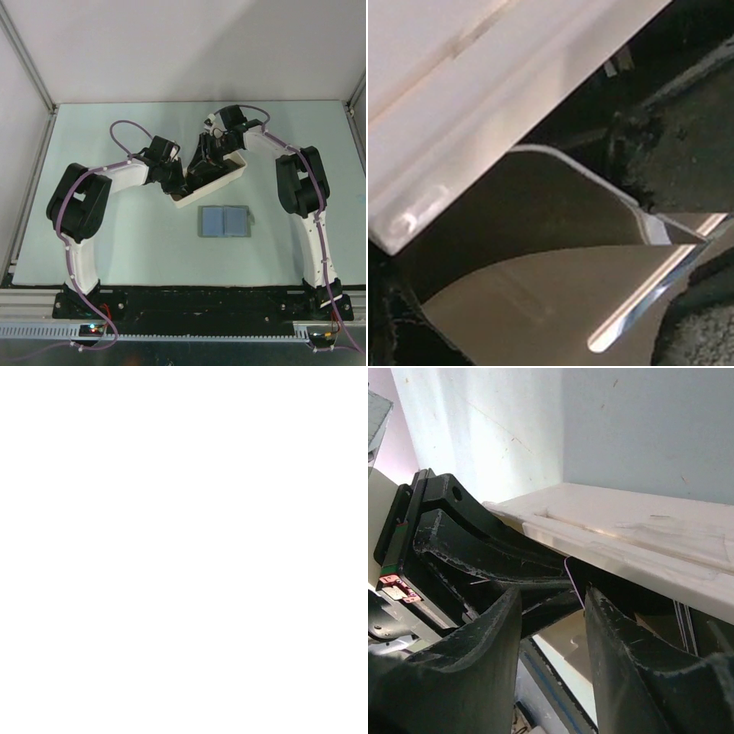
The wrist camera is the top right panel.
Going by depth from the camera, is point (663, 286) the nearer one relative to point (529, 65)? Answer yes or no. No
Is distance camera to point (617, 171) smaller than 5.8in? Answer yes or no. Yes
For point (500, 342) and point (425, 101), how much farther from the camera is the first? 2.7in
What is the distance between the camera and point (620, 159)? 4.1in
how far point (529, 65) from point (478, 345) 3.3in
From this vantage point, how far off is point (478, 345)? 5.8in
